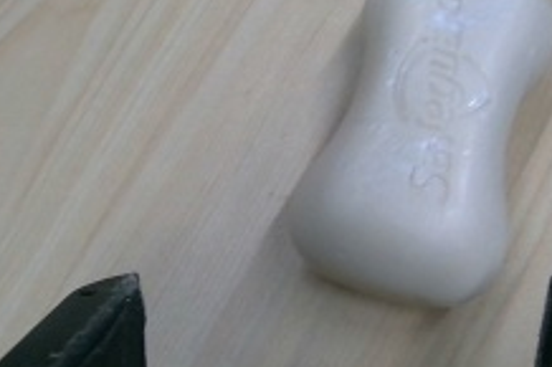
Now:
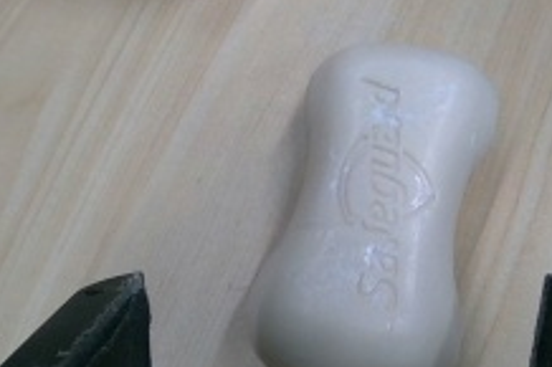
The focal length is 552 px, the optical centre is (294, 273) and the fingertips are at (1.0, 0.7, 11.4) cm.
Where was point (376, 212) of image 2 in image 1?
[431, 110]
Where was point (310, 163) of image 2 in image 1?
[364, 70]
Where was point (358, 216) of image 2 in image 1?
[413, 112]
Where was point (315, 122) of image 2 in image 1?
[373, 28]
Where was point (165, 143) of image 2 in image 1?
[216, 55]
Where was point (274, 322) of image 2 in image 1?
[321, 209]
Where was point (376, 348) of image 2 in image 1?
[424, 240]
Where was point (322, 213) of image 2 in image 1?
[377, 109]
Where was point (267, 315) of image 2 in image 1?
[313, 202]
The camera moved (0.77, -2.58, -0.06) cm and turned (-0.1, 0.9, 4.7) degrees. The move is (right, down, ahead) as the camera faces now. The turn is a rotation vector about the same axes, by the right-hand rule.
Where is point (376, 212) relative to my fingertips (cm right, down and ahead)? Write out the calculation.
Match in image 1: (431, 110)
Lens distortion: small
Without the rotation = (431, 110) rotated by (0.1, -0.9, -4.7) degrees = (408, 99)
Disparity in y = 99 - 212 = -113 px
Pixels from centre = 99 - 273 = -174 px
Depth = (focal length · move down - pixels from centre · move ahead) / disparity = (552 · (-2.58) - (-174) · (-0.06)) / (-113) = (-1424.16 - 10.44) / (-113) = -1434.6 / (-113) = 12.7 cm
Right of the camera = (x - centre x) · depth / focal length = (376 - 294) · 12.7 / 552 = 1.9 cm
Down from the camera = (y - centre y) · depth / focal length = (212 - 273) · 12.7 / 552 = -1.4 cm
From the fingertips = (right, down, depth) - fingertips = (1.9, -1.4, 12.7) - (1.0, 0.7, 11.4) = (0.9, -2.1, 1.3) cm
Would closing now pinch that exact spot? no
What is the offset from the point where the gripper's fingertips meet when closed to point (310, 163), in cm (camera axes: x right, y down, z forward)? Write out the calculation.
Match in image 1: (364, 70)
Lens distortion: small
Without the rotation = (364, 70) rotated by (0.1, -0.9, -4.7) degrees = (338, 65)
Disparity in y = 65 - 163 = -98 px
Pixels from centre = 65 - 273 = -208 px
Depth = (focal length · move down - pixels from centre · move ahead) / disparity = (552 · (-2.58) - (-208) · (-0.06)) / (-98) = (-1424.16 - 12.48) / (-98) = -1436.64 / (-98) = 14.7 cm
Right of the camera = (x - centre x) · depth / focal length = (310 - 294) · 14.7 / 552 = 0.4 cm
Down from the camera = (y - centre y) · depth / focal length = (163 - 273) · 14.7 / 552 = -2.9 cm
From the fingertips = (right, down, depth) - fingertips = (0.4, -2.9, 14.7) - (1.0, 0.7, 11.4) = (-0.6, -3.6, 3.3) cm
Would closing now pinch that exact spot? no
